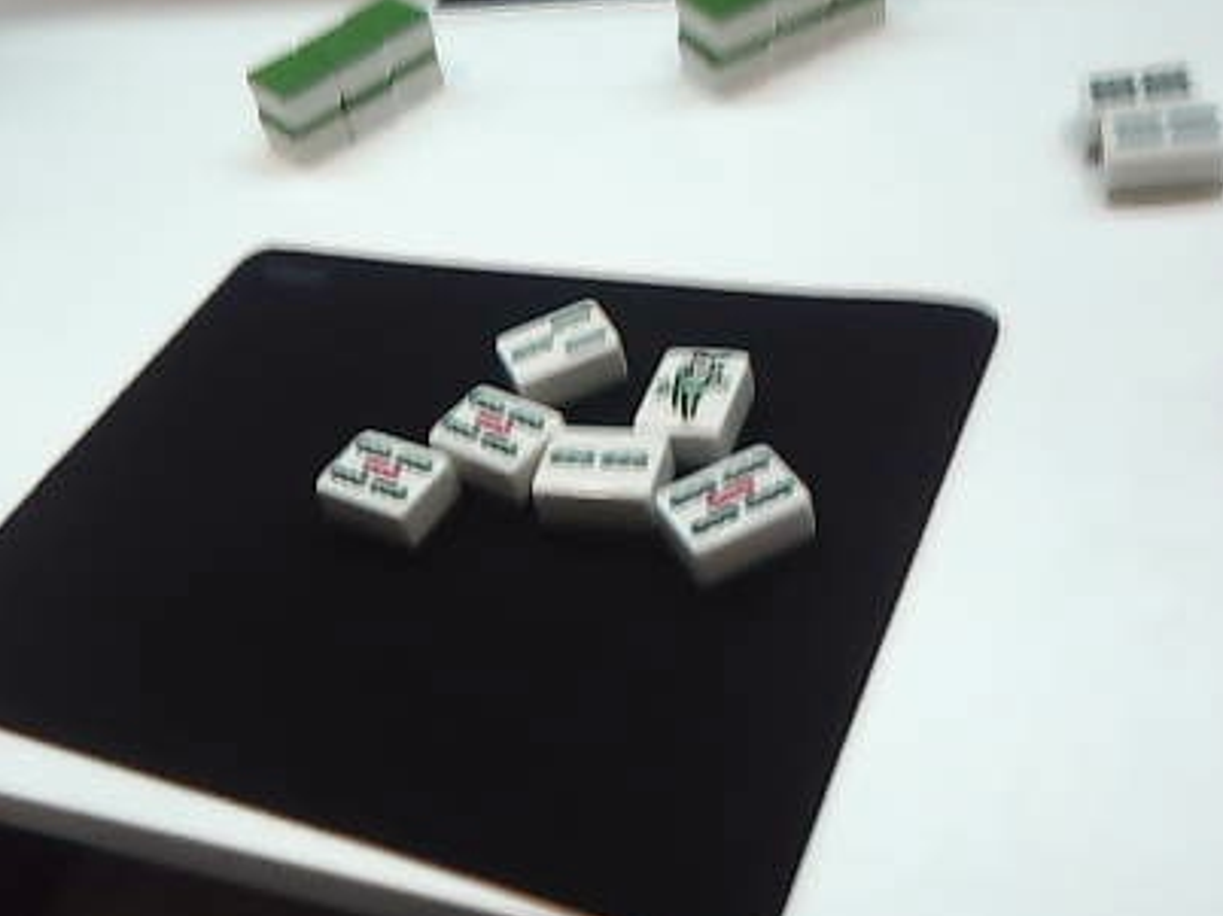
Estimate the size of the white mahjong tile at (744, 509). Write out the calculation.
Physical span ≈ 4.7 cm
Edge pixels: (674, 543), (800, 483)
Apparent span = √((800 - 674)² + (543 - 483)²) = 140 px
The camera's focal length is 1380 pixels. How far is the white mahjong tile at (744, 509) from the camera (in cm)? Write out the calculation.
Depth = focal length · physical span / apparent span = 1380 · 4.7 / 140 = 46.3 cm
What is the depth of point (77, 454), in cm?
60.9
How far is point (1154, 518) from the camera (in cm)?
44.3
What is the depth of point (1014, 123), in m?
0.618
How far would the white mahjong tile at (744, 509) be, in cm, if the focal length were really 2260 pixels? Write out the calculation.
Depth = focal length · physical span / apparent span = 2260 · 4.7 / 140 = 75.9 cm
